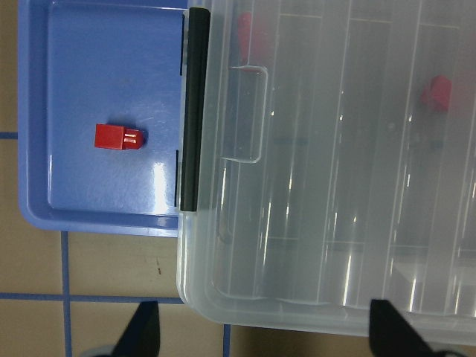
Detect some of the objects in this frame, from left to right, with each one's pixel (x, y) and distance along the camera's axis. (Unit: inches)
- blue plastic tray: [82, 65], 18.5 in
- red toy block: [108, 136], 17.7 in
- red toy block: [436, 95], 13.0 in

